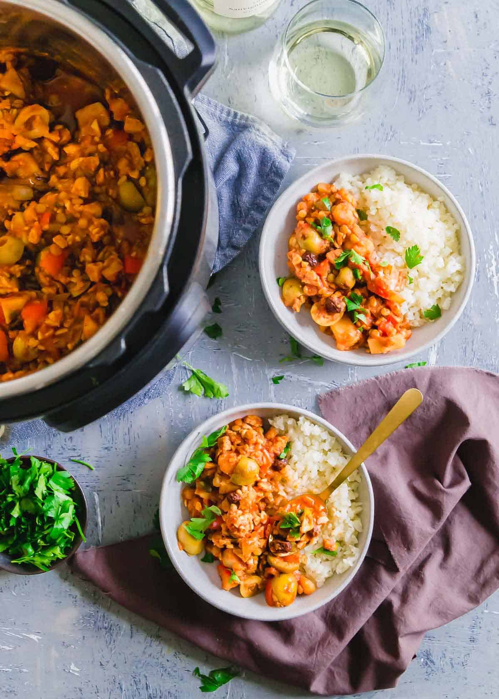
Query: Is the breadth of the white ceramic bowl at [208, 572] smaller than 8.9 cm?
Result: no
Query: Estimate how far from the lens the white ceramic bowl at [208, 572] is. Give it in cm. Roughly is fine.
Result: 81
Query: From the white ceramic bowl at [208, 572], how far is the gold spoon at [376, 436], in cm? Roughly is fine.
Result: 17
